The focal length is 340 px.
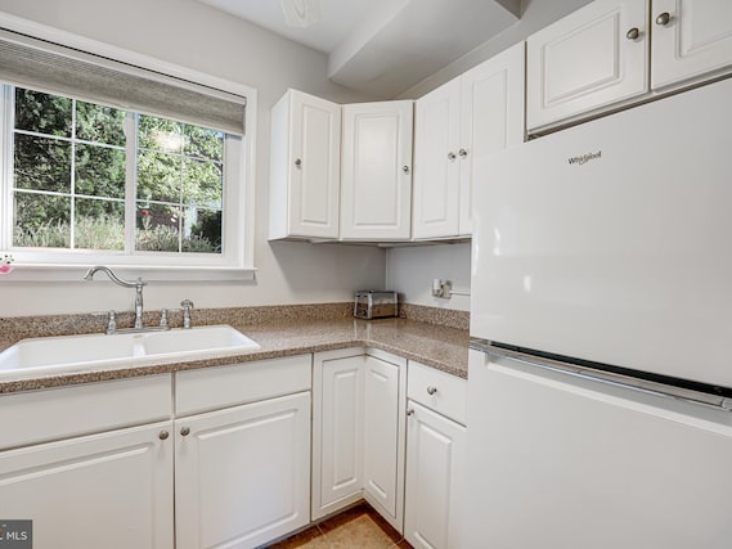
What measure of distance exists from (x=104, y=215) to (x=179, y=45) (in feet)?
3.03

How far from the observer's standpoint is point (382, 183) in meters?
1.83

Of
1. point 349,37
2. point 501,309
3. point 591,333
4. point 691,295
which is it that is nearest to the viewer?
point 691,295

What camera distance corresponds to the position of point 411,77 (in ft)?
7.00

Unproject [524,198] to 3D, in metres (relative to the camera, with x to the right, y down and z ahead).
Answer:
(0.42, -0.20, 0.92)

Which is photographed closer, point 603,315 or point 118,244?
point 603,315

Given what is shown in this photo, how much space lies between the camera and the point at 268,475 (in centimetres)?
134

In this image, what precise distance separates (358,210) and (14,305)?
1.56 meters

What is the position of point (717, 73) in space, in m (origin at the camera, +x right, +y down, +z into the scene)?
(0.90, -0.52, 0.91)

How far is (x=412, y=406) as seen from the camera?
1357 millimetres

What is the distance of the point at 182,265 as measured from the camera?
5.69ft

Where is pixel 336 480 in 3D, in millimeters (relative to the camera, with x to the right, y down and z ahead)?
(-137, 925, 1520)

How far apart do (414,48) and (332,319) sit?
1.60 meters

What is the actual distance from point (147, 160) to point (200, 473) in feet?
4.89

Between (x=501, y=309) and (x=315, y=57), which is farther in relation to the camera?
(x=315, y=57)

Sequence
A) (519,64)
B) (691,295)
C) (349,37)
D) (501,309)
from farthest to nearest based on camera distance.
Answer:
1. (349,37)
2. (519,64)
3. (501,309)
4. (691,295)

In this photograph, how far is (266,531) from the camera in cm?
135

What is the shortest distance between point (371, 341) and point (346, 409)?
0.33 metres

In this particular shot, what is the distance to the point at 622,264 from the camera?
74cm

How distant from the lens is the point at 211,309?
1.76 m

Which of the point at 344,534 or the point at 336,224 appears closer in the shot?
the point at 344,534

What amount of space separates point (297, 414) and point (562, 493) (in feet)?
3.11

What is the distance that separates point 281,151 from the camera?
1810 millimetres
